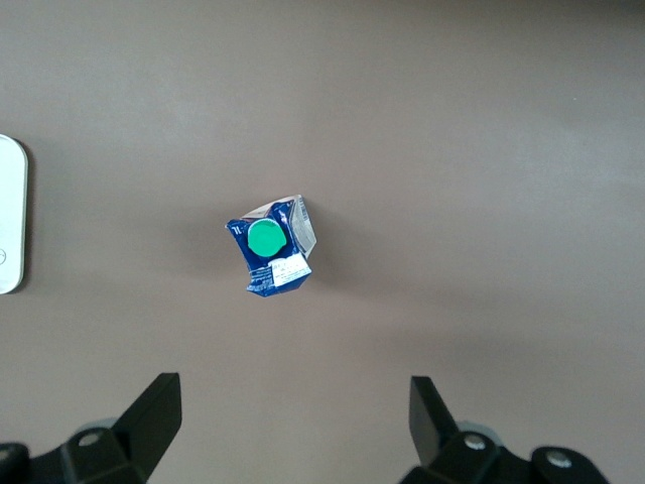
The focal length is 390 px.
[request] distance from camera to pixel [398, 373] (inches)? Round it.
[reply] 23 inches.
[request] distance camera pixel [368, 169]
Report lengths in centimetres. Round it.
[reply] 53 centimetres.
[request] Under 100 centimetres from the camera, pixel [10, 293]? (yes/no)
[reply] Yes.
